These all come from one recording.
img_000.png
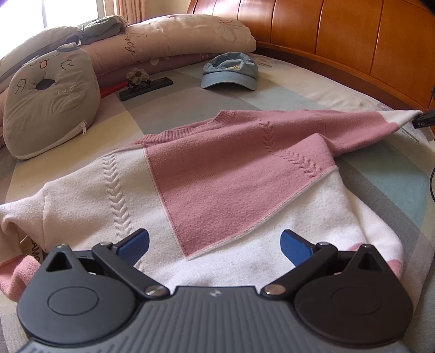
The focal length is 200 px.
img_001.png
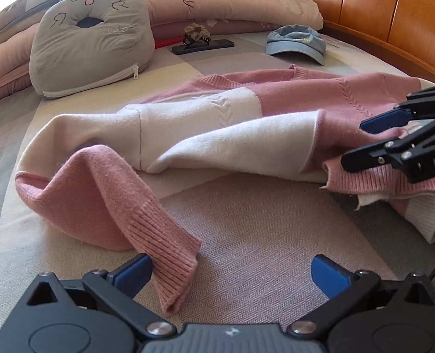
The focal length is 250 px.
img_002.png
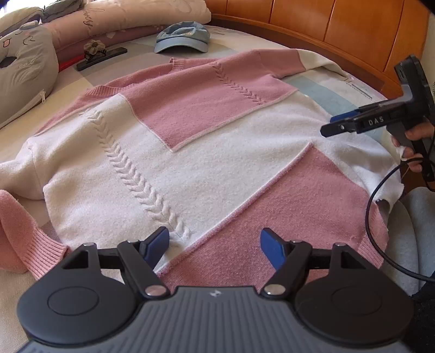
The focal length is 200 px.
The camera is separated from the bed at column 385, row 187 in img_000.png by two hundred forty-seven millimetres.
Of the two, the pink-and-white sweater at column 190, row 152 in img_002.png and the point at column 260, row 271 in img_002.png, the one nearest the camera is the point at column 260, row 271 in img_002.png.
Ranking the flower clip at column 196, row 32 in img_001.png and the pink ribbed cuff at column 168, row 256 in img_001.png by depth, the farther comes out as the flower clip.
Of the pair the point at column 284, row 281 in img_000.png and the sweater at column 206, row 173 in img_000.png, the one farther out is the sweater at column 206, row 173 in img_000.png.
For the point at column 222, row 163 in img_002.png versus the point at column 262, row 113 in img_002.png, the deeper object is the point at column 262, row 113 in img_002.png.
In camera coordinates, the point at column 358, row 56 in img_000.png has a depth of five hundred two millimetres.
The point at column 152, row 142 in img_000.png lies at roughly two hundred ninety-seven millimetres from the camera.
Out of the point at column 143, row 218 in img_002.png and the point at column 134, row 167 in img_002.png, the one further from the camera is the point at column 134, row 167 in img_002.png.
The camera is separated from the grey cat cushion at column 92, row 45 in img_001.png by four hundred twenty-four millimetres.
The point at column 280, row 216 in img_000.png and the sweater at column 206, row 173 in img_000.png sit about one hundred sixteen millimetres from each other.
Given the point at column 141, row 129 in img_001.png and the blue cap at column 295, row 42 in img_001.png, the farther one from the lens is the blue cap at column 295, row 42 in img_001.png.
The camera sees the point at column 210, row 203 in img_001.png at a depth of two hundred twenty millimetres.
